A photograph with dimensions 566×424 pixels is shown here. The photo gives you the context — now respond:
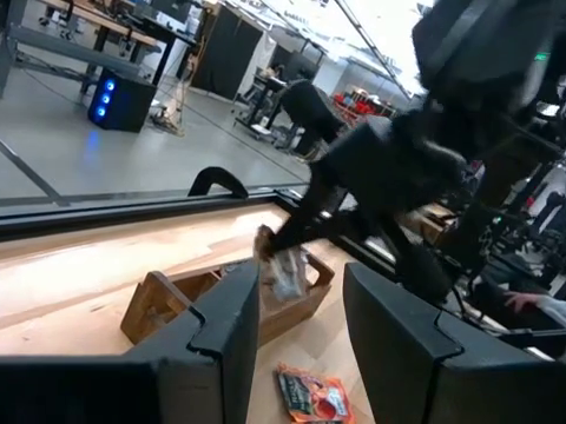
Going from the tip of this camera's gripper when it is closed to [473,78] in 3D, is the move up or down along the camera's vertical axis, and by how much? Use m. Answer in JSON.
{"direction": "up", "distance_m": 0.091}

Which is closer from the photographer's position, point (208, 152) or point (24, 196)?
point (24, 196)

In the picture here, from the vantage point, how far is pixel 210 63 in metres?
4.394

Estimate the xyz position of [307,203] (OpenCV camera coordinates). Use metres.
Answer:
(0.019, -0.007, 0.313)

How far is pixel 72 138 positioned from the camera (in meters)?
2.517

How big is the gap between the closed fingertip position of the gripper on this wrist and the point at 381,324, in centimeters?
3.0

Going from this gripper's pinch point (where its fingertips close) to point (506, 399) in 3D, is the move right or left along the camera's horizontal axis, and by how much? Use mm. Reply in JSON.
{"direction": "right", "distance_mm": 19}

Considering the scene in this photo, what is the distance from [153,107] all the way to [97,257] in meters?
3.429

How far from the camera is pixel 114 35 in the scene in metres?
3.249

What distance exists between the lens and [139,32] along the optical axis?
10.211 ft

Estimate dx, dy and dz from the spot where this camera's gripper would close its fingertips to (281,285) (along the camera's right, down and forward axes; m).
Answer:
(-0.010, 0.044, 0.219)

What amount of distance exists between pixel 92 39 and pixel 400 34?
3.174m

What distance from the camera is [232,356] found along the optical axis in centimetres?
6.7

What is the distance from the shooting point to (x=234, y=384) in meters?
0.068

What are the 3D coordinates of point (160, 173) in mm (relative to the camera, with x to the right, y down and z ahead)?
(-871, -273, 2701)

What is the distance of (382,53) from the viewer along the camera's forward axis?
434.1cm

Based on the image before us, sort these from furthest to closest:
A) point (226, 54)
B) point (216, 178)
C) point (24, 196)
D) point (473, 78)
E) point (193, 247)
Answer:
point (226, 54) > point (24, 196) > point (216, 178) > point (193, 247) > point (473, 78)

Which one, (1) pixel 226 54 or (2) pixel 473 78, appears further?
(1) pixel 226 54

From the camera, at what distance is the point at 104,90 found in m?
2.830

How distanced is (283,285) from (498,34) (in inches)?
9.14

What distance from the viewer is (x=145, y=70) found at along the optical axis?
134.76 inches

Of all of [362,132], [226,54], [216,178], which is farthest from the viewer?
[226,54]

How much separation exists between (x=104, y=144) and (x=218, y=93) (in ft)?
6.962

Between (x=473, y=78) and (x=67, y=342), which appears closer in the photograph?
(x=473, y=78)

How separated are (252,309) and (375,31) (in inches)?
190.83

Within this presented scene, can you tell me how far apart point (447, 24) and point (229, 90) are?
458.8 centimetres

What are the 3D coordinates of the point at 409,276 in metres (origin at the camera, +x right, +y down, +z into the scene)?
(0.091, 0.046, 0.277)
